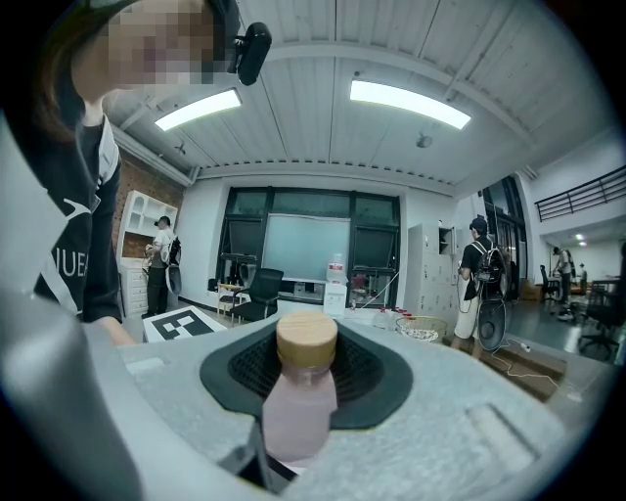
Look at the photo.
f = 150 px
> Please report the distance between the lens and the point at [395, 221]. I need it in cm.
Approximately 266.0 cm.
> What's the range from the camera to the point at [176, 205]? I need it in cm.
Approximately 254.5 cm.
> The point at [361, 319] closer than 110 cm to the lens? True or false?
False.
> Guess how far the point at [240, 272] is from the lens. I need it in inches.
Approximately 109.9 in.
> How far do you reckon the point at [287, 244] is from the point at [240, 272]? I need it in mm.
Approximately 1126 mm.
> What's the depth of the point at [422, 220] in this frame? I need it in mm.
Approximately 2320 mm.
